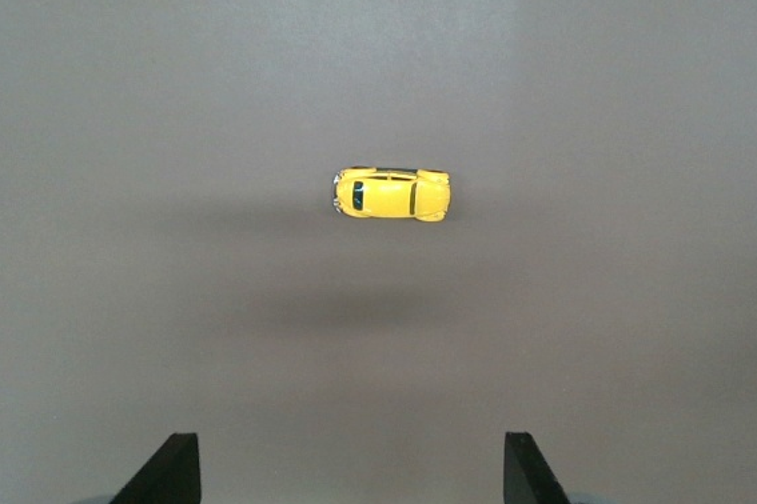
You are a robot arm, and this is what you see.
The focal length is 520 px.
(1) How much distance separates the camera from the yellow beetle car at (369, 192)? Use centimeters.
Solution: Depth: 46.3cm.
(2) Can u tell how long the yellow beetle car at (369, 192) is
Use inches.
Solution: Probably 4.2in.
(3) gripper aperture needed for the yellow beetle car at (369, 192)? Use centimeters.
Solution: Somewhere near 4.5cm.
